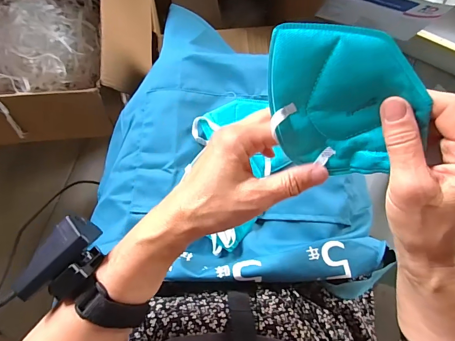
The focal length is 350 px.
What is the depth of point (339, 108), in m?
0.241
